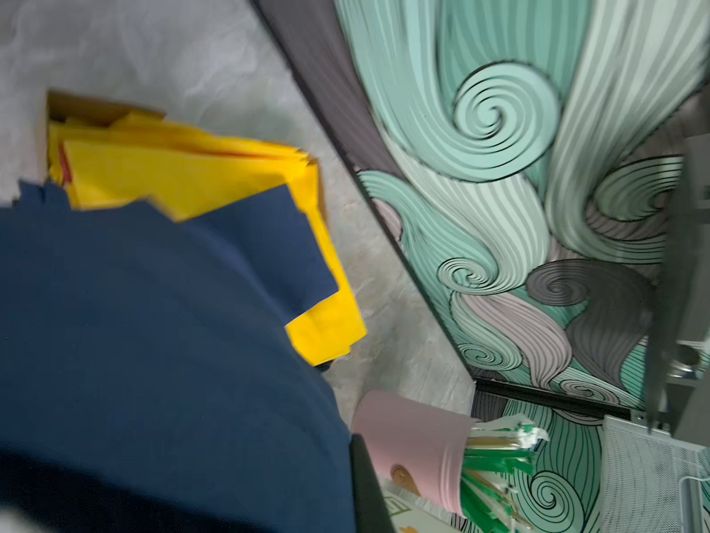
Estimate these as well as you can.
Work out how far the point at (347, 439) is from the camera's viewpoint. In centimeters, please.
About 8.5 cm.
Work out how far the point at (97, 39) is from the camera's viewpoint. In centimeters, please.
About 21.6 cm.
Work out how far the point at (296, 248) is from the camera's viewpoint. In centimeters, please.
About 28.4 cm.
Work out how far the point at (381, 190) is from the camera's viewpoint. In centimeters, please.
About 50.5 cm.
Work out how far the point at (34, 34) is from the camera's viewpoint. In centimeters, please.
About 19.0 cm.
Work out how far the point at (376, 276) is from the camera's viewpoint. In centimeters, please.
About 49.4 cm.
